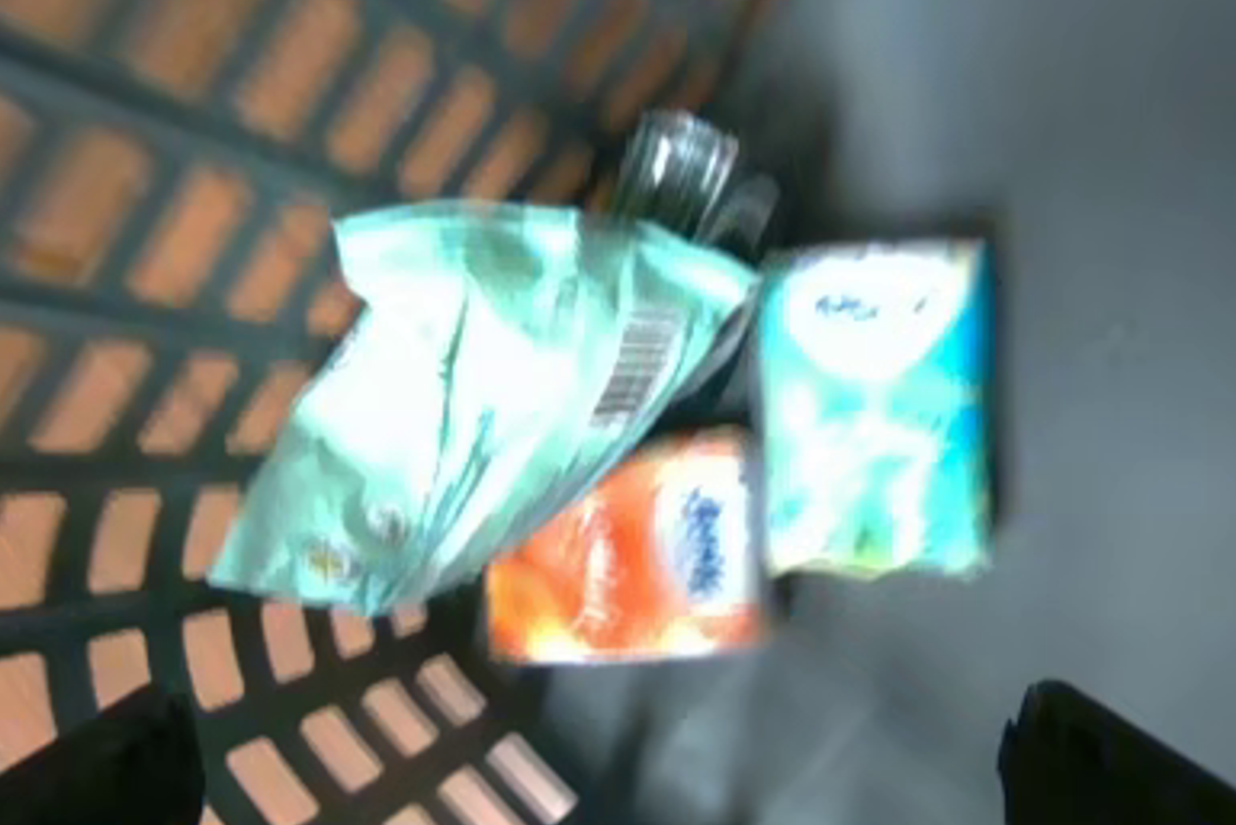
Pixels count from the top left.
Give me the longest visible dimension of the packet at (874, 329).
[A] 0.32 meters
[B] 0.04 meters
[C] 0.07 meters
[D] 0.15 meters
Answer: C
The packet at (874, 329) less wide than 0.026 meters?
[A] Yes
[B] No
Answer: B
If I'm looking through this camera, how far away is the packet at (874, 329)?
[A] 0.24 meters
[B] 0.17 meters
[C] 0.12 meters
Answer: A
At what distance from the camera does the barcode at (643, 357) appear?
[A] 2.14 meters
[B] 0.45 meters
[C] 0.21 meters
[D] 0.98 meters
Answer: C
